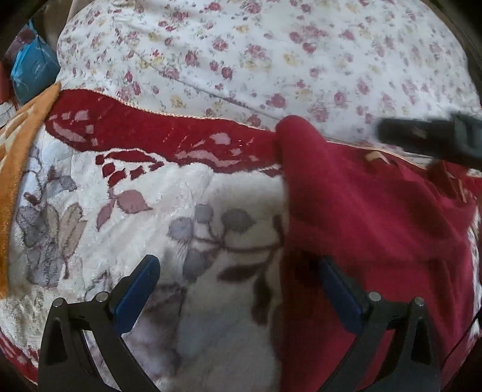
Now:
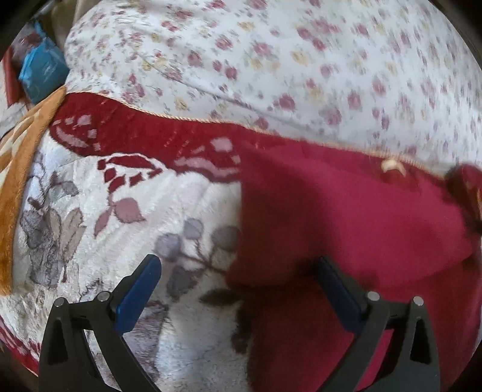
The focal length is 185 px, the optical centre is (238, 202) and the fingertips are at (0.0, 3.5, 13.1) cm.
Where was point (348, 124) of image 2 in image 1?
[335, 121]
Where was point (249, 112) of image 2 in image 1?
[242, 110]
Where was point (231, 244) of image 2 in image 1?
[242, 225]
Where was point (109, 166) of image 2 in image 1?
[107, 161]
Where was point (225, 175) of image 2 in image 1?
[227, 166]
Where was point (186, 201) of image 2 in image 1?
[194, 188]
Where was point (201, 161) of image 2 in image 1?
[203, 153]
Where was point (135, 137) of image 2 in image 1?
[132, 132]
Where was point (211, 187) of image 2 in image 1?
[216, 176]
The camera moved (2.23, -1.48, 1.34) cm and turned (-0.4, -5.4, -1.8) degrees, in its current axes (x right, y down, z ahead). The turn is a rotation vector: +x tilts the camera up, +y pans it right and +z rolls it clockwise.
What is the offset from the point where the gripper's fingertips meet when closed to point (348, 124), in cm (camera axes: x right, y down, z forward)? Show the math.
Match in image 1: (335, 121)
Lens distortion: too large to triangulate
Depth ≈ 24.0 cm
Right of the camera ≈ 17.7 cm
Down from the camera ≈ -12.4 cm
Offset = (right, down, depth) − fingertips = (17.7, -12.4, 24.0) − (0.0, 3.5, 13.1) = (17.7, -15.9, 10.9) cm
Between the fingers? no
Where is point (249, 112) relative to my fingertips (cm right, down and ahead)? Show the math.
Match in image 1: (242, 110)
Lens distortion: small
Corrected for the turn = (242, 110) rotated by (0.4, 5.4, 1.8) degrees = (263, 108)
Shift in x = 263 − 249 = 14 px
Pixels from centre = 263 − 238 = 25 px
Depth = (focal length × move right − pixels from centre × move ahead) / shift = (185 × 2.23 − 25 × 1.34) / 14 = (412.55 − 33.5) / 14 = 379.05 / 14 = 27.1 cm
Right of the camera ≈ 1.7 cm
Down from the camera ≈ -14.3 cm
Offset = (right, down, depth) − fingertips = (1.7, -14.3, 27.1) − (0.0, 3.5, 13.1) = (1.7, -17.8, 14.0) cm
Between the fingers? no
